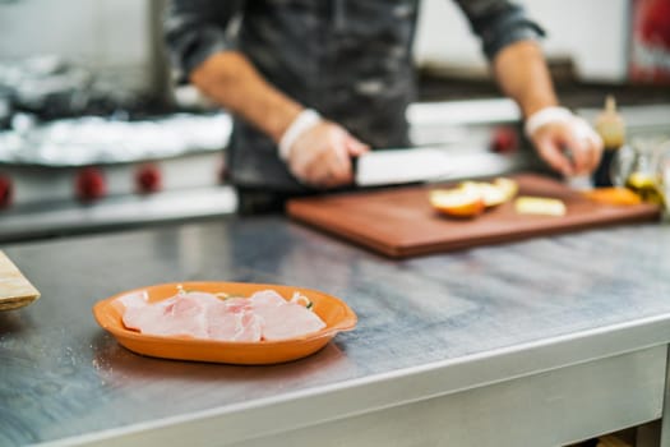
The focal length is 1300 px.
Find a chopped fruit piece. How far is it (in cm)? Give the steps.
Position in the image: (613, 196)
Edges: (583, 193), (641, 198)
Apparent span = sqrt((641 - 583)**2 + (198 - 193)**2) = 58 px
Real span ~ 9.7 cm
Distance from the camera = focal length * real span / apparent span = 1300 * 9.7 / 58 = 217.4 cm
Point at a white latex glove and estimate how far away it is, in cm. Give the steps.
Position in the image: (320, 152)
Edges: (282, 137), (351, 165)
Apparent span = sqrt((351 - 282)**2 + (165 - 137)**2) = 74 px
Real span ~ 11.7 cm
Distance from the camera = focal length * real span / apparent span = 1300 * 11.7 / 74 = 205.5 cm
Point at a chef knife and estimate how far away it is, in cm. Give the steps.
Position in the image: (401, 166)
Edges: (355, 170), (448, 162)
Apparent span = sqrt((448 - 355)**2 + (170 - 162)**2) = 93 px
Real span ~ 15.4 cm
Distance from the camera = focal length * real span / apparent span = 1300 * 15.4 / 93 = 215.3 cm
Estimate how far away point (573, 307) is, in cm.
169.6
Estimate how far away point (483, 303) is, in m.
1.72
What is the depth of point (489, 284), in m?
1.80
